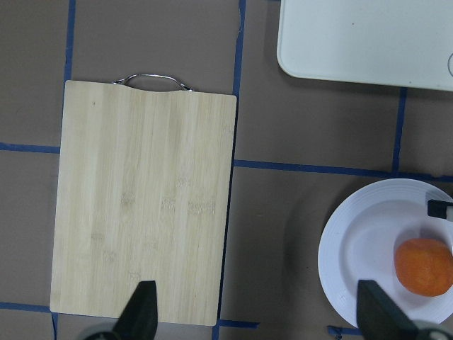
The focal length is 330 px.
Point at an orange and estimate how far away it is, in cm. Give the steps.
Pixel: (423, 260)
Endpoints: (423, 239), (423, 295)
Size in pixels = 295 - 239 = 56 px
True size ≈ 7.5 cm
Distance from the camera = focal length * true size / size in pixels = 330 * 7.5 / 56 = 44.2 cm
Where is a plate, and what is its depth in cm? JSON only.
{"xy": [383, 215], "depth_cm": 47.4}
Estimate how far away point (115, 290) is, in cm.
47.7
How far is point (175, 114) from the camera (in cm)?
46.7
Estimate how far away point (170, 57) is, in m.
0.47
